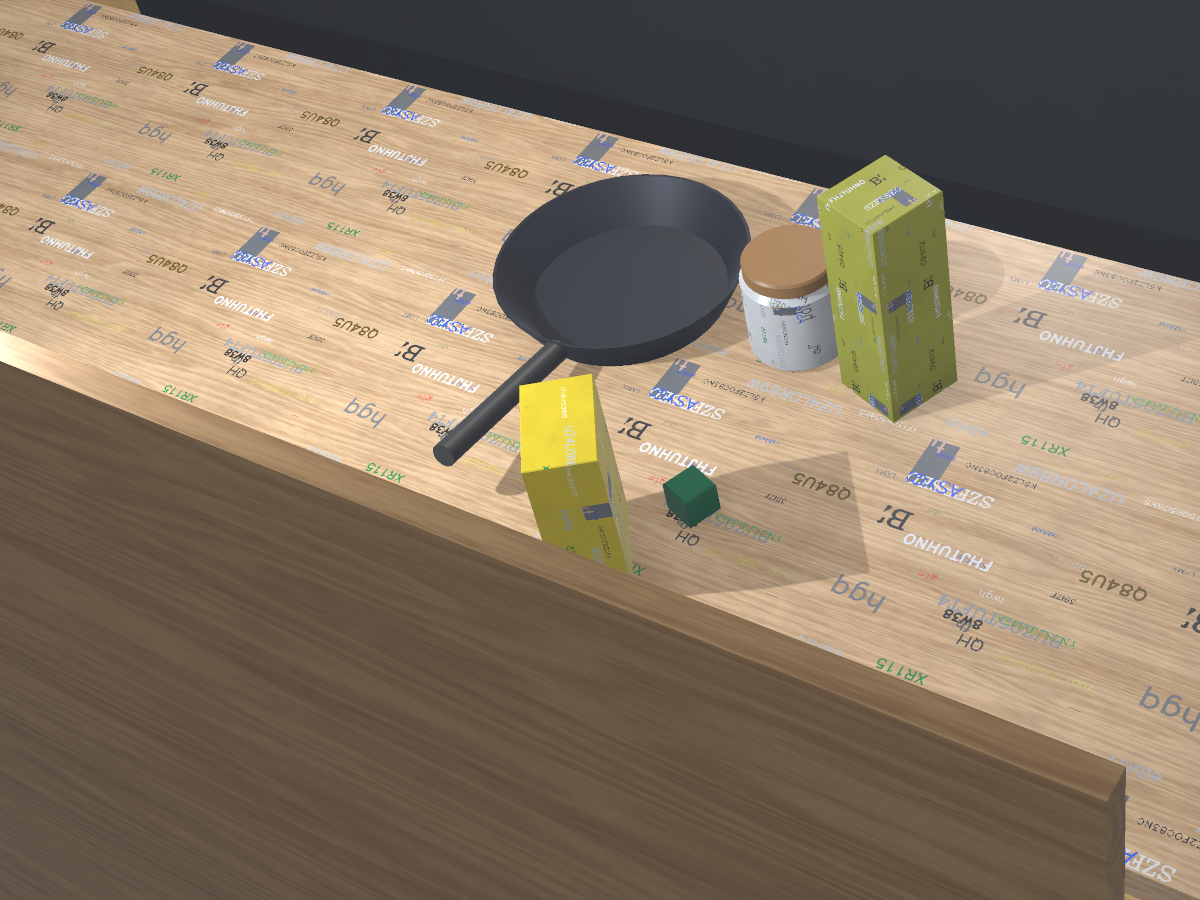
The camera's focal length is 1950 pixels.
(1) Depth of point x=824, y=178 from the viewer?
Solution: Maybe 7.3 feet.
(2) Can you measure the pan @ x=610, y=281 to the box @ x=573, y=471?
Solution: They're about 1.3 feet apart.
(3) The pan @ x=610, y=281 and point x=534, y=386: which of them is farther from the lens?
Solution: That's the pan @ x=610, y=281.
(4) Where along the depth axis is the box @ x=573, y=471, counting from the camera?
Solution: Roughly 4.8 feet from the viewpoint.
(5) Less than 2 feet between the lens and the jar @ x=788, y=298?
Solution: no
